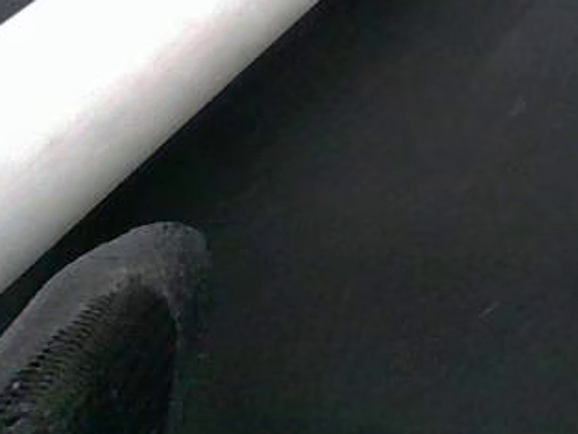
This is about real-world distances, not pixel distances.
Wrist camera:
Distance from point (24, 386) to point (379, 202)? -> 6.9 centimeters.
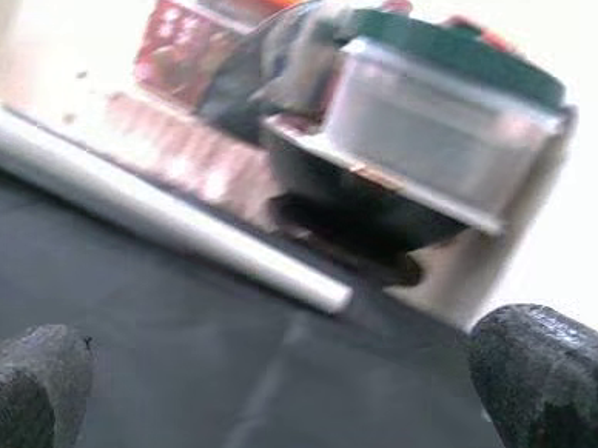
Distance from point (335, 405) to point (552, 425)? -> 38.7 centimeters.
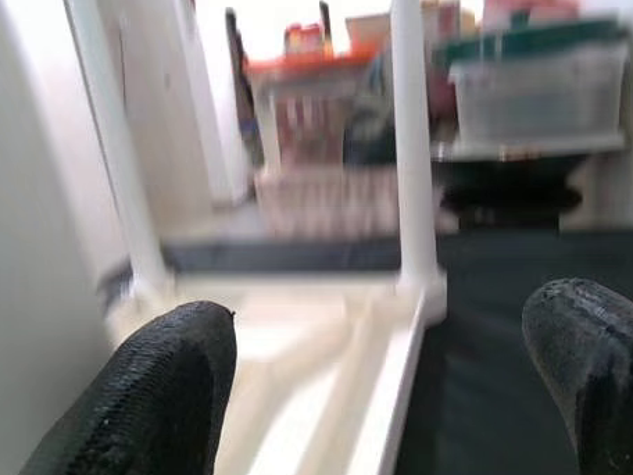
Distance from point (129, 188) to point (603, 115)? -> 77.8 centimeters.
